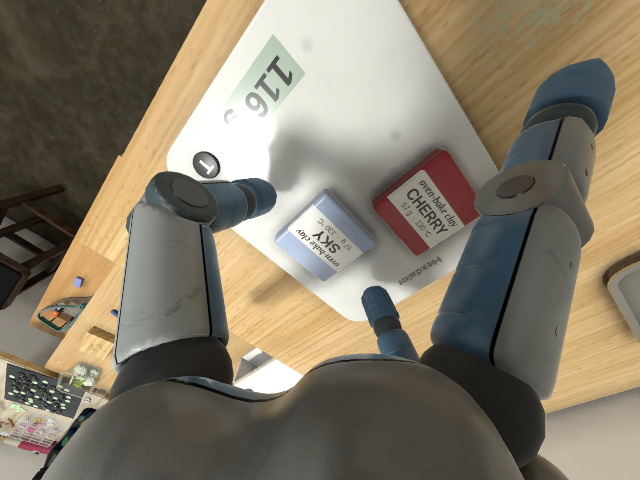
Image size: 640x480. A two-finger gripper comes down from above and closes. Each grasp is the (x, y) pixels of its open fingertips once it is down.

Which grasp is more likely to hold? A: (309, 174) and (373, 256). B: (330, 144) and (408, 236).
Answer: A

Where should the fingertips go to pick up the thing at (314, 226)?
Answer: [[292, 186], [361, 266]]

